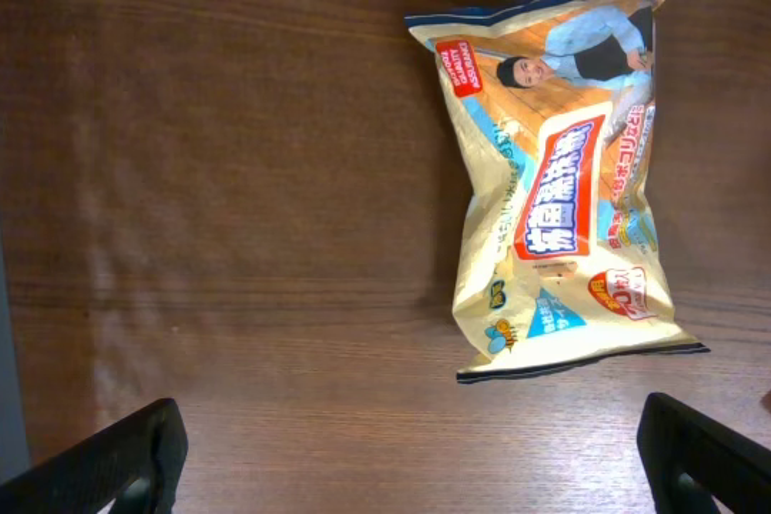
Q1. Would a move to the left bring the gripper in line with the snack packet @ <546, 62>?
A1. No.

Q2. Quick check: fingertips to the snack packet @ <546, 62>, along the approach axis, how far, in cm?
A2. Approx. 17.3 cm.

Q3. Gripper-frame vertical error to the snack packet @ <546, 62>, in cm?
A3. 5.9 cm up.

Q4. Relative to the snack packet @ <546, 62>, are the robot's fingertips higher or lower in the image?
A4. Lower.

